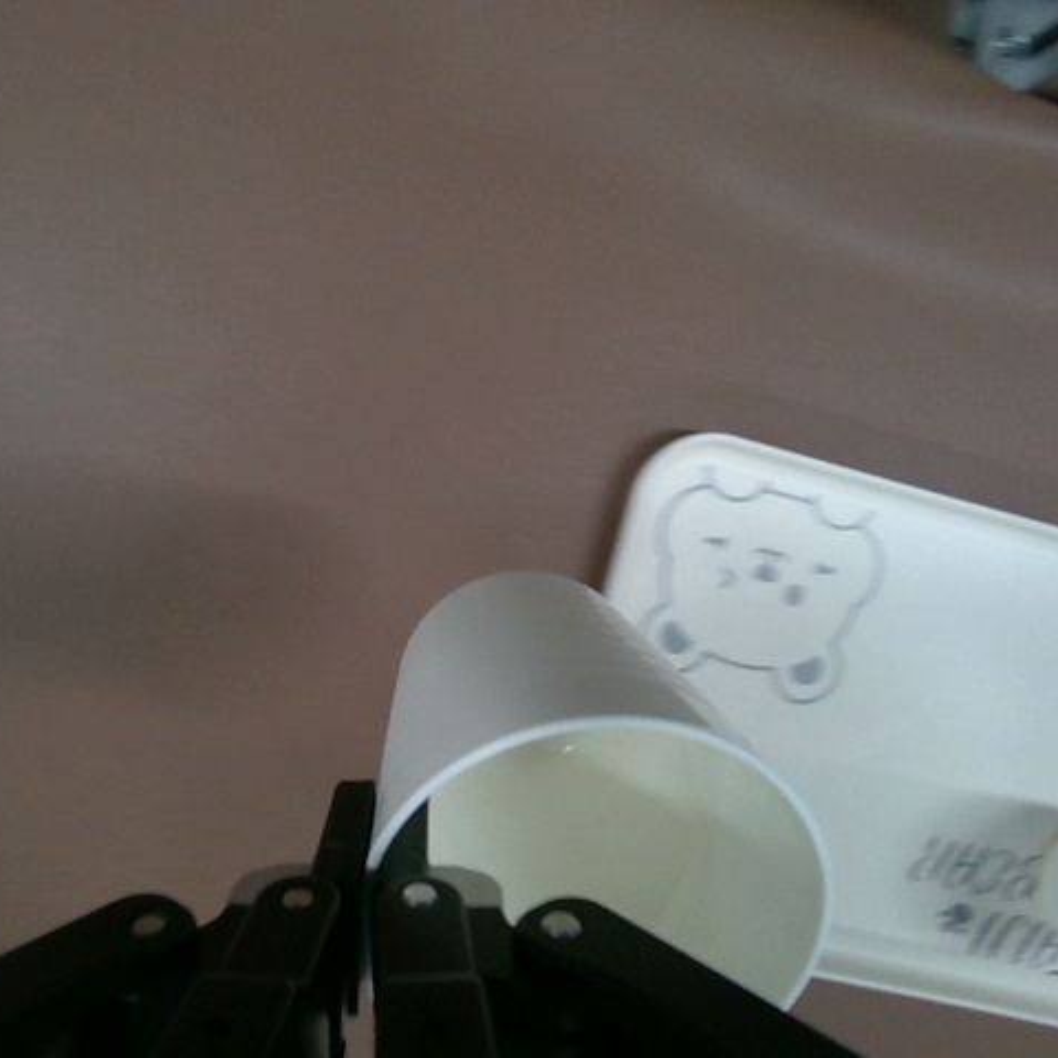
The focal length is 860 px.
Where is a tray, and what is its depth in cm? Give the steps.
Location: (918, 651)
Opposite edges: (831, 976), (931, 495)
Size in the image = √((931 - 831)² + (976 - 495)²) = 491 px
Actual size ≈ 22.2 cm
Distance from the camera = focal length · actual size / size in the image = 860 · 22.2 / 491 = 38.9 cm
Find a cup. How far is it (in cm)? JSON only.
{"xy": [574, 772], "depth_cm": 20.6}
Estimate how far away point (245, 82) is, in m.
0.331
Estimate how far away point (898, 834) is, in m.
0.385
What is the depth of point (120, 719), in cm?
35.2
